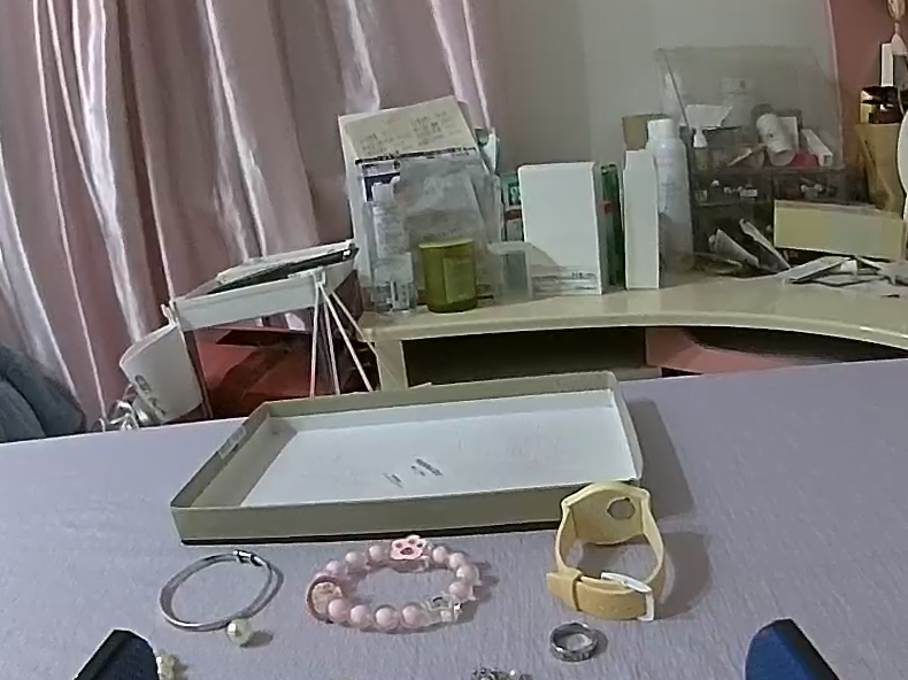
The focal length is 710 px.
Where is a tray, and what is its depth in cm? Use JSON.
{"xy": [470, 457], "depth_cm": 50.7}
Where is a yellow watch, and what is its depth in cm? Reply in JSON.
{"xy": [605, 515], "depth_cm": 36.9}
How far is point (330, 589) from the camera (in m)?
0.358
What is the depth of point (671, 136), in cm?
105.3
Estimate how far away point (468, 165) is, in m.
0.957
